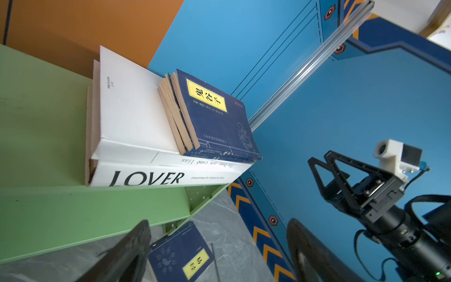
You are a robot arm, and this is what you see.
the yellow label seen at [199, 93] horizontal offset from tool tip: left by 2.9 cm
TCP to the yellow label seen at [199, 93] along tool axis: 19.4 cm
hand-cam up/down offset from the tool axis to the yellow label seen at [199, 93]: up by 3.5 cm
